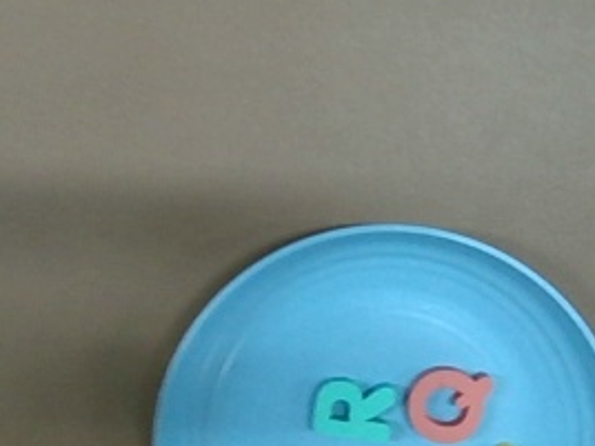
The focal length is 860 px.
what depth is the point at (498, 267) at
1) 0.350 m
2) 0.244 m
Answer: 1
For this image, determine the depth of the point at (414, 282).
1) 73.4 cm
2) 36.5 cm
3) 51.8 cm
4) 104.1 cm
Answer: 2
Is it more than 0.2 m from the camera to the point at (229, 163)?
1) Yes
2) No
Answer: 1
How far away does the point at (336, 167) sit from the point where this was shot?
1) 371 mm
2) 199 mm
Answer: 1
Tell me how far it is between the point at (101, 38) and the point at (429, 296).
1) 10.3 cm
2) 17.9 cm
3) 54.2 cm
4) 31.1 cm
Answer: 2
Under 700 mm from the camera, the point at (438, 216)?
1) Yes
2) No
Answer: 1
